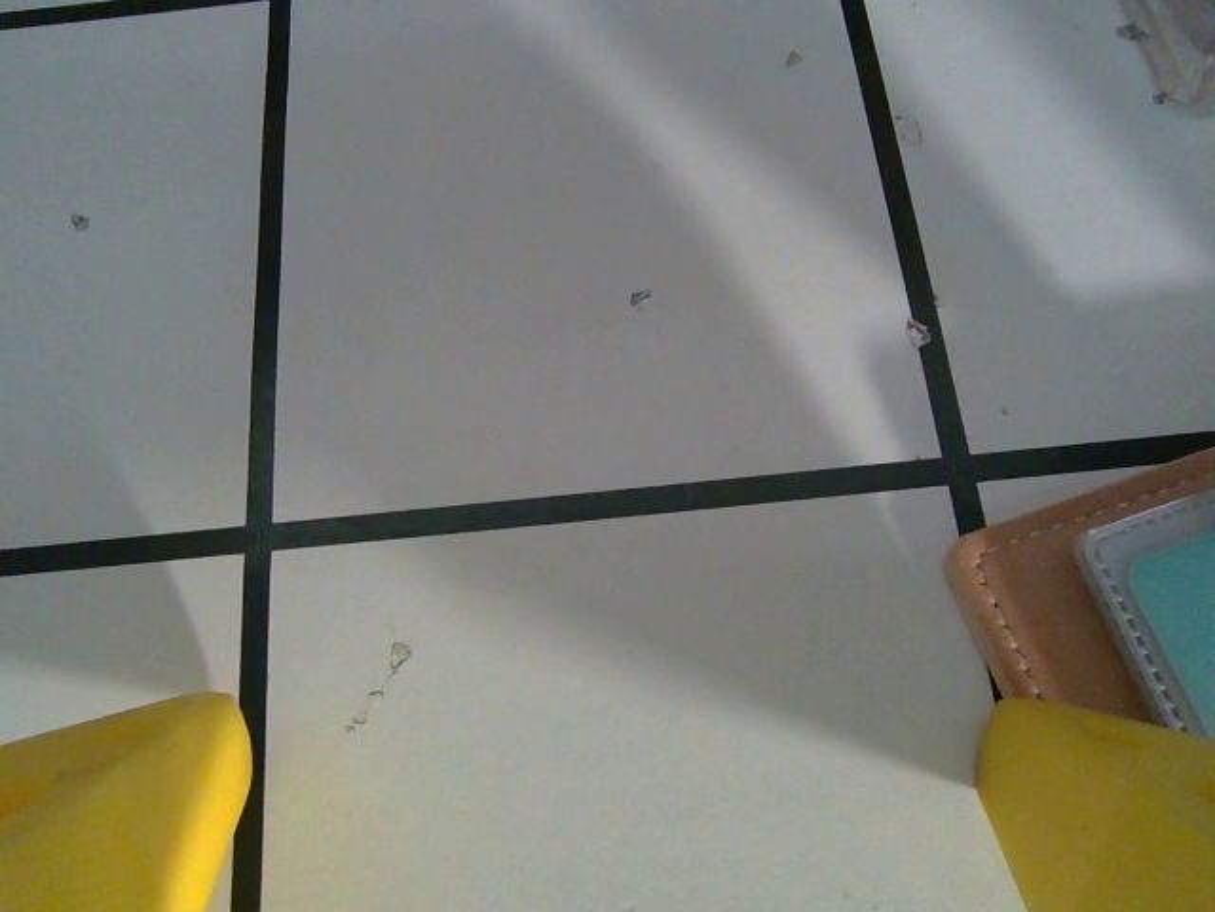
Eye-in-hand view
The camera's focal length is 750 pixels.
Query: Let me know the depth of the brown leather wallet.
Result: 9.8cm
